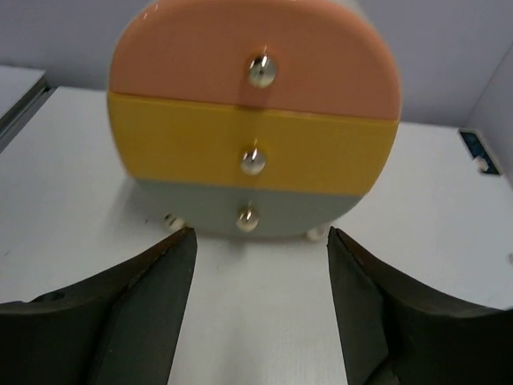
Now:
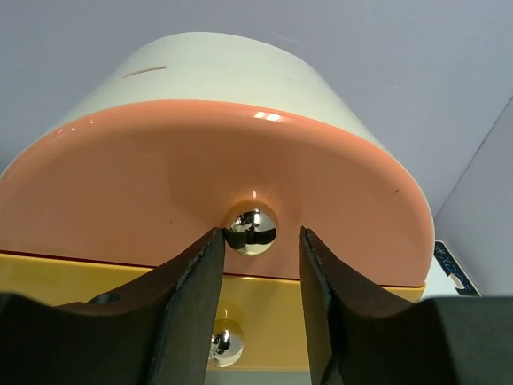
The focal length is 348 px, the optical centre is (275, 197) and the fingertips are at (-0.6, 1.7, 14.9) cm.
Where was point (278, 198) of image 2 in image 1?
[279, 48]
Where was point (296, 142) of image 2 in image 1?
[287, 7]
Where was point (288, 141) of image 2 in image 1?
[284, 7]
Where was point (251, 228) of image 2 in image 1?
[261, 68]
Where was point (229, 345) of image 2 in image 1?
[256, 159]
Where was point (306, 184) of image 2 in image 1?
[296, 38]
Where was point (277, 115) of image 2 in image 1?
out of view
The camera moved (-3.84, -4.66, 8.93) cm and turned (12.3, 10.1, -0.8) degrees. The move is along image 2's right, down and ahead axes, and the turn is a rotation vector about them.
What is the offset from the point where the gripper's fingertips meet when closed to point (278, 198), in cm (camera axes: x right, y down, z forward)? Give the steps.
Same point in image 1: (279, 48)
Lens distortion: small
With the camera's turn undone = (279, 48) rotated by (-12.3, -10.1, 0.8) degrees = (220, 129)
Shift in y = 129 - 198 = -69 px
Pixels from centre = 129 - 197 = -68 px
Depth = (focal length · move down - pixels from centre · move ahead) / shift = (348 · (-4.66) - (-68) · 8.93) / (-69) = (-1621.68 - (-607.24)) / (-69) = -1014.44 / (-69) = 14.7 cm
Right of the camera = (x - centre x) · depth / focal length = (278 - 275) · 14.7 / 348 = 0.1 cm
Down from the camera = (y - centre y) · depth / focal length = (198 - 197) · 14.7 / 348 = 0.0 cm
From the fingertips = (right, down, depth) - fingertips = (0.1, 0.0, 14.7) - (-0.6, 1.7, 14.9) = (0.7, -1.7, -0.2) cm
Between the fingers? maybe
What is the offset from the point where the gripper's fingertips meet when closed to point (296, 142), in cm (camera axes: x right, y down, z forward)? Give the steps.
Same point in image 1: (287, 7)
Lens distortion: small
With the camera's turn undone = (287, 7) rotated by (-12.3, -10.1, 0.8) degrees = (229, 94)
Shift in x = 229 - 296 = -67 px
Pixels from centre = 229 - 275 = -46 px
Depth = (focal length · move right - pixels from centre · move ahead) / shift = (348 · (-3.84) - (-46) · 8.93) / (-67) = (-1336.32 - (-410.78)) / (-67) = -925.54 / (-67) = 13.8 cm
Right of the camera = (x - centre x) · depth / focal length = (296 - 275) · 13.8 / 348 = 0.8 cm
Down from the camera = (y - centre y) · depth / focal length = (142 - 197) · 13.8 / 348 = -2.2 cm
From the fingertips = (right, down, depth) - fingertips = (0.8, -2.2, 13.8) - (-0.6, 1.7, 14.9) = (1.4, -3.9, -1.1) cm
Between the fingers? no
